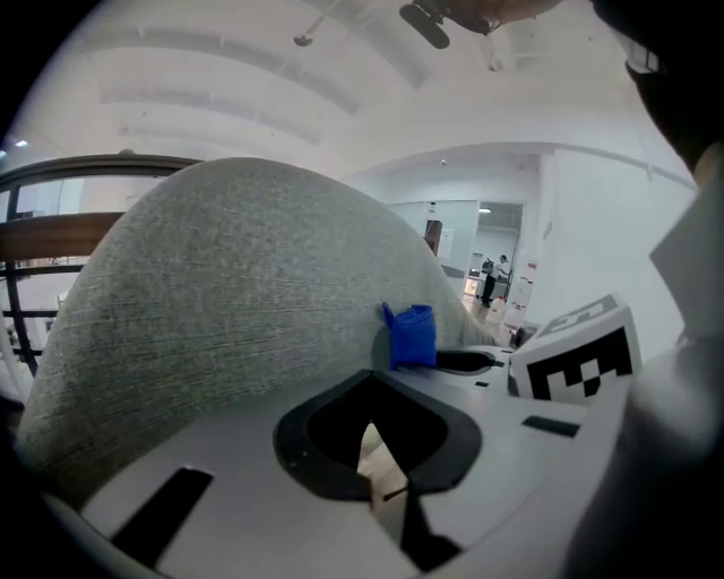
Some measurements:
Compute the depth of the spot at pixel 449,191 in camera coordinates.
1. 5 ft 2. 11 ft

2

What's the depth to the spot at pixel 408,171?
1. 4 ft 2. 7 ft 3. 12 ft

3

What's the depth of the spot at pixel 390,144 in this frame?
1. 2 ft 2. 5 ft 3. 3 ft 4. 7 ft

4

